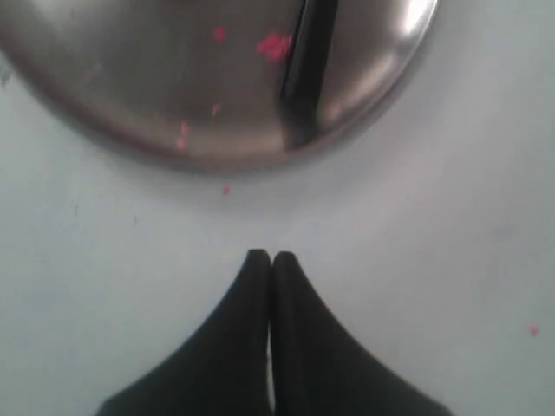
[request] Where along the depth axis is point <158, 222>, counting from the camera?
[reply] 24.0 centimetres
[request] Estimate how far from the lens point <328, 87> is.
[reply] 25.2 centimetres
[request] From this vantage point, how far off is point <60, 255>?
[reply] 23.0 centimetres
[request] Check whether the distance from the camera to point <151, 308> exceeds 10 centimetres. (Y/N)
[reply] Y
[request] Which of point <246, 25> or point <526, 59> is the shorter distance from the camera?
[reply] Point <246, 25>
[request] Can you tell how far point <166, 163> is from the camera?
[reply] 23.7 centimetres
